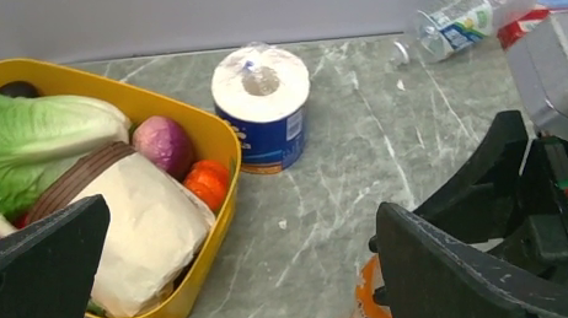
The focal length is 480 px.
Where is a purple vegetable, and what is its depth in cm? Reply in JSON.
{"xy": [160, 138], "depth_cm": 45.4}
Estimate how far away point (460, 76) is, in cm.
63.5
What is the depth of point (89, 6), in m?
0.601
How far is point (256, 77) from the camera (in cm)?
49.9
